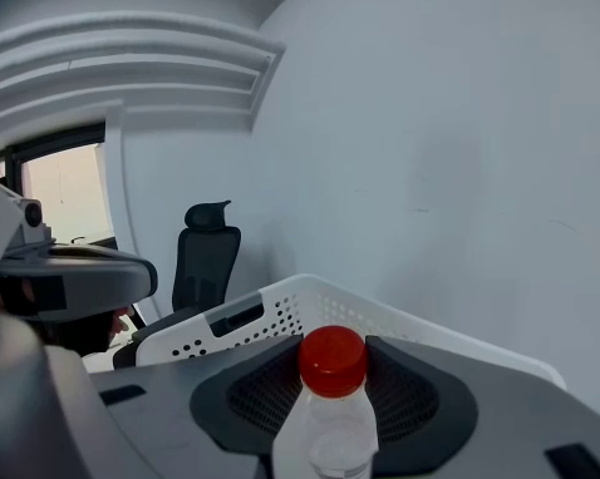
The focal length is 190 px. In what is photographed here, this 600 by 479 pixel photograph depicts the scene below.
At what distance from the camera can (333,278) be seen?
100.5 cm

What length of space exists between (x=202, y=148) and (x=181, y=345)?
143.4cm

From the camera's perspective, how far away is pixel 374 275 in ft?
2.56

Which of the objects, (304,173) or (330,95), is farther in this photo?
(304,173)

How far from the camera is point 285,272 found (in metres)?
1.42

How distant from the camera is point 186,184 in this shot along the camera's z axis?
1271 mm

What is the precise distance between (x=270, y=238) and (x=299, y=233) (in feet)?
1.32

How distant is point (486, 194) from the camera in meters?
0.38

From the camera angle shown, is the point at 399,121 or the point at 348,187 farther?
the point at 348,187

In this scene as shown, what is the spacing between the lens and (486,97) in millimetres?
298

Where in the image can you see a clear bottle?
(324,465)

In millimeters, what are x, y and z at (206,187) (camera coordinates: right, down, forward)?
(-698, -378, 1353)

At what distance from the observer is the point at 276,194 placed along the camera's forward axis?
1272mm

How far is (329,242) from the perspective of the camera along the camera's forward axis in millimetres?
968

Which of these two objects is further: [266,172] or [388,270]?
[266,172]

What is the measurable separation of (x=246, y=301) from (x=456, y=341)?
0.26 m

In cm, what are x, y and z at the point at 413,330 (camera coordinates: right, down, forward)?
(12.8, 10.8, 18.2)

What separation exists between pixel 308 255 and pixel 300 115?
794mm

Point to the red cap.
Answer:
[334, 361]
